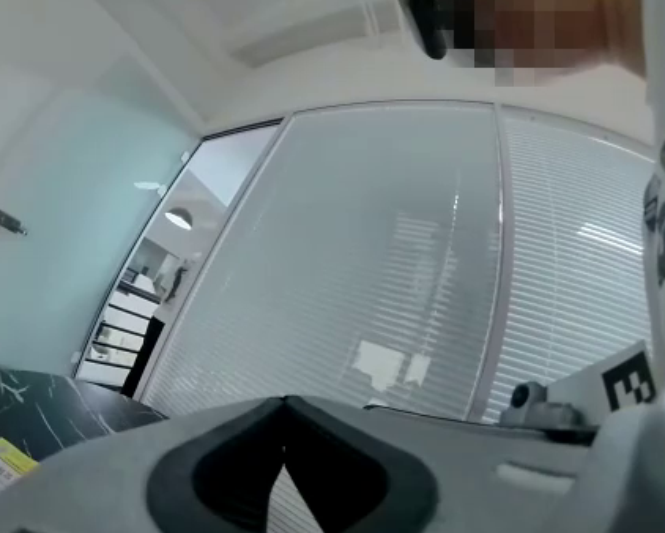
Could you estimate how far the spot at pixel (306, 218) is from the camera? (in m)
Roughly 0.924 metres

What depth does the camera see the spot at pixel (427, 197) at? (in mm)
Roughly 813 millimetres

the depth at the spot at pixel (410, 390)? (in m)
Roughly 0.574 metres

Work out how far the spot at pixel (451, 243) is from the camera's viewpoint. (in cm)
Roughly 72.1 centimetres

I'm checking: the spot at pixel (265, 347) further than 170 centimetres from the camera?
No

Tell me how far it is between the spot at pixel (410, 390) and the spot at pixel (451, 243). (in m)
Roughly 0.442 metres

